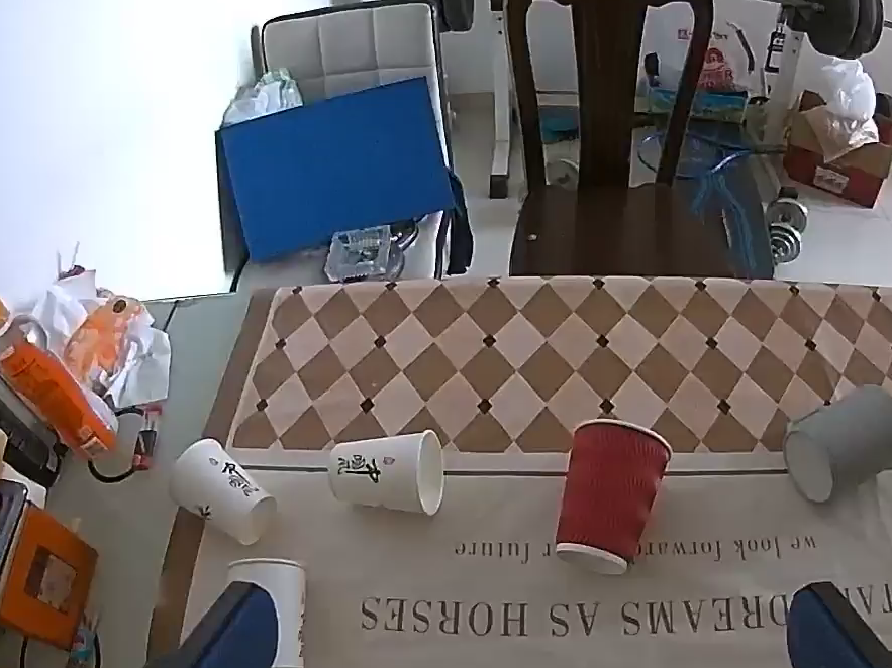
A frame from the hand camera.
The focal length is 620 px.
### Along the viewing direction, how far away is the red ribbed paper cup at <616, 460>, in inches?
20.0 in

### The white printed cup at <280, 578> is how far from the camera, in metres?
0.467 m

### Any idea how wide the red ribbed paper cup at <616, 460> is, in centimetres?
7.7 cm

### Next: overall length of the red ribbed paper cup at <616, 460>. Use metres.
0.123 m

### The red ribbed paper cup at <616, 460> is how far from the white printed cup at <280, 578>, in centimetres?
29.5 cm

